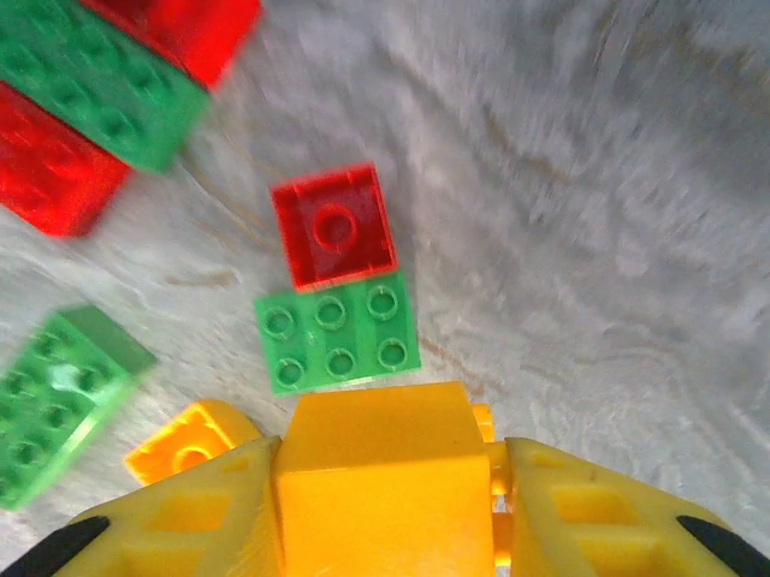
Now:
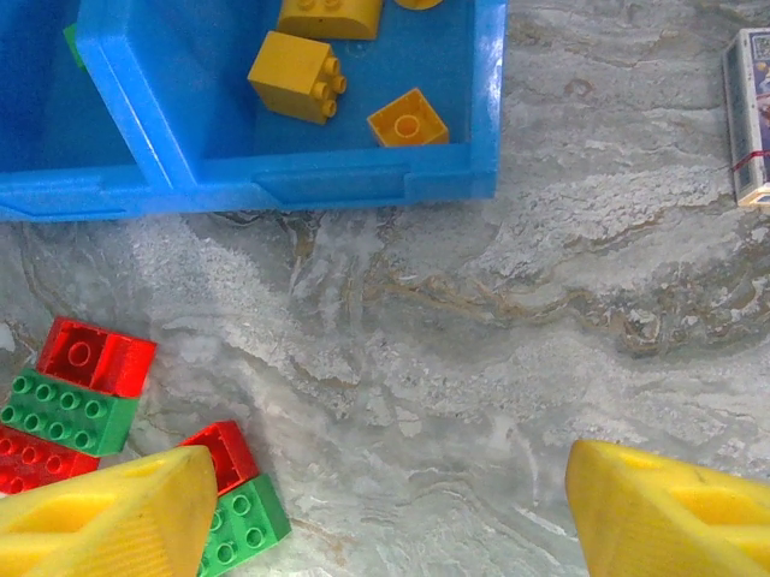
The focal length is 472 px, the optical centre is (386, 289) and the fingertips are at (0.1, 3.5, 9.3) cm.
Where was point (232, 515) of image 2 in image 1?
[360, 312]
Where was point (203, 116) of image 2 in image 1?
out of view
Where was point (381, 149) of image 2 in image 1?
out of view
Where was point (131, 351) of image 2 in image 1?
out of view
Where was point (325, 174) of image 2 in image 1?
out of view
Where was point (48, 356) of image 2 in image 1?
out of view
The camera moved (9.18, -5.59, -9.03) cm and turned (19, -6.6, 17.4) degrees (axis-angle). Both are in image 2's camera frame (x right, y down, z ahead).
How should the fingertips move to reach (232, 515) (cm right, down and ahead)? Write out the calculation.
Match in image 1: (360, 312)
Lens distortion: small
Corrected for the turn = (360, 312) rotated by (-19, 6.6, -17.4) degrees = (448, 474)
Shift in x = 448 − 232 = 216 px
Pixels from centre = 448 − 386 = 62 px
Depth = (focal length × move right − pixels from centre × move ahead) / shift = (472 × 9.18 − 62 × (-9.03)) / 216 = (4332.96 − (-559.86)) / 216 = 4892.82 / 216 = 22.7 cm
Right of the camera ≈ -7.5 cm
Down from the camera ≈ 11.0 cm
Offset = (right, down, depth) − fingertips = (-7.5, 11.0, 22.7) − (0.1, 3.5, 9.3) = (-7.6, 7.5, 13.4) cm
Between the fingers? no
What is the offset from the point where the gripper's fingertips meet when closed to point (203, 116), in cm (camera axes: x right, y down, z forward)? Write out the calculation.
Match in image 1: out of view, so can't triangulate
Depth ≈ 22.8 cm
Right of the camera ≈ -8.9 cm
Down from the camera ≈ -8.5 cm
Offset = (right, down, depth) − fingertips = (-8.9, -8.5, 22.8) − (0.1, 3.5, 9.3) = (-9.0, -12.0, 13.5) cm
Between the fingers? no
